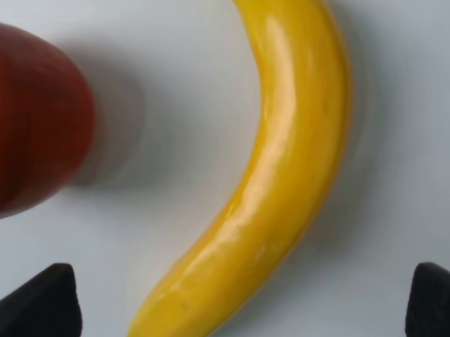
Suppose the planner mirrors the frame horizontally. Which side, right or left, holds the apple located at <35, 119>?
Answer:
right
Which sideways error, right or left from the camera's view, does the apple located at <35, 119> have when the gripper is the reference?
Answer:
left
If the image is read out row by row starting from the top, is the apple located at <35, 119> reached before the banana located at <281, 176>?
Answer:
yes
